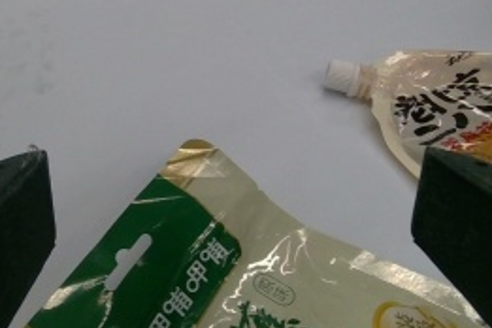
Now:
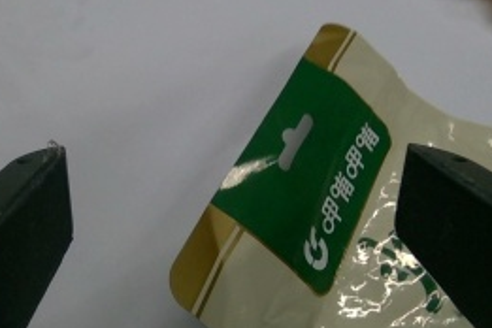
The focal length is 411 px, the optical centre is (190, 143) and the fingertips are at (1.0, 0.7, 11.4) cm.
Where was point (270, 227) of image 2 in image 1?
out of view
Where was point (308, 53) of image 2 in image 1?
[163, 171]
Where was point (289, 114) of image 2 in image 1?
[126, 234]
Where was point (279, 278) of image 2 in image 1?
out of view
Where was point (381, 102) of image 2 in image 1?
[234, 216]
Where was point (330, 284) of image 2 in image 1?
out of view
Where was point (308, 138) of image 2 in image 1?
[143, 257]
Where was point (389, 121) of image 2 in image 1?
[240, 234]
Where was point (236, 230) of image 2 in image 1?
out of view
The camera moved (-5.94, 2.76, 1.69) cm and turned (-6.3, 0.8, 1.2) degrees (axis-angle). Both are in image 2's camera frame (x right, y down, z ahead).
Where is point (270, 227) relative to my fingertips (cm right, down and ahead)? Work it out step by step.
Same point in image 1: out of view, so can't triangulate
Depth by eye ≈ 12.4 cm
Right of the camera = (x - centre x) · depth / focal length = (270 - 190) · 12.4 / 411 = 2.4 cm
Down from the camera = (y - centre y) · depth / focal length = (227 - 143) · 12.4 / 411 = 2.5 cm
Offset = (right, down, depth) - fingertips = (2.4, 2.5, 12.4) - (1.0, 0.7, 11.4) = (1.4, 1.8, 1.0) cm
Would closing now pinch that exact spot? no
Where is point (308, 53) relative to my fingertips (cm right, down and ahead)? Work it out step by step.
Same point in image 1: (163, 171)
Lens distortion: small
Without the rotation = (163, 171) rotated by (6.3, -0.8, -1.2) degrees = (157, 126)
Shift in x = 157 - 308 = -151 px
Pixels from centre = 157 - 190 = -33 px
Depth = (focal length · move right - pixels from centre · move ahead) / shift = (411 · (-5.94) - (-33) · 1.69) / (-151) = (-2441.34 - (-55.77)) / (-151) = -2385.57 / (-151) = 15.8 cm
Right of the camera = (x - centre x) · depth / focal length = (308 - 190) · 15.8 / 411 = 4.5 cm
Down from the camera = (y - centre y) · depth / focal length = (53 - 143) · 15.8 / 411 = -3.5 cm
Offset = (right, down, depth) - fingertips = (4.5, -3.5, 15.8) - (1.0, 0.7, 11.4) = (3.5, -4.2, 4.4) cm
Would closing now pinch that exact spot? no
